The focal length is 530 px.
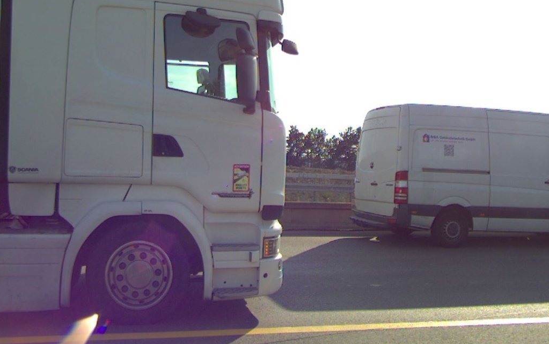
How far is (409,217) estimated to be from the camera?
9941 mm

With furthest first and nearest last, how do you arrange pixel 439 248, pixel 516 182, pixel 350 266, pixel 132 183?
pixel 516 182 → pixel 439 248 → pixel 350 266 → pixel 132 183

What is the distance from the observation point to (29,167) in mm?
4329

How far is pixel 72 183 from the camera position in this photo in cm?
449

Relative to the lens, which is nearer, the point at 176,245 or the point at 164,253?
the point at 176,245

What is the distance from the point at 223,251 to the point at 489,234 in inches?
345

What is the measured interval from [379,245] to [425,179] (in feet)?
4.77

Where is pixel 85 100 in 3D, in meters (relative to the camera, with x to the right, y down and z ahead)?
(-1.61, -0.58, 4.42)

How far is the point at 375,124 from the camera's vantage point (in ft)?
31.8

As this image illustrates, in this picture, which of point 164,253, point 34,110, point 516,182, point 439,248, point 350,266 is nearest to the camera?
point 34,110

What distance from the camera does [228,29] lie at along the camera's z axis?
192 inches

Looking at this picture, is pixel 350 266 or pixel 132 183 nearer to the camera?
pixel 132 183

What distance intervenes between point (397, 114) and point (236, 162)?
5656mm

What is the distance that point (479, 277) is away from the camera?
7110mm

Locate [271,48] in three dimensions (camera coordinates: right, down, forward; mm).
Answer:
(-32, -1109, 4945)

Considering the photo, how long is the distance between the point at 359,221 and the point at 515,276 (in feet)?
10.0

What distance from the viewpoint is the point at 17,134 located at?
4.27 meters

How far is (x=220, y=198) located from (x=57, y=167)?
57.2 inches

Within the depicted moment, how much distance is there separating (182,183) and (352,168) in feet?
19.4

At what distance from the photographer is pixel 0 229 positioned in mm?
4465

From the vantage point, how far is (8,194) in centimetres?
436

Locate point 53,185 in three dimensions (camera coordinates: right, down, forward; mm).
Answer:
(-1907, 111, 4447)

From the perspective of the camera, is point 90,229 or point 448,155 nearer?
point 90,229
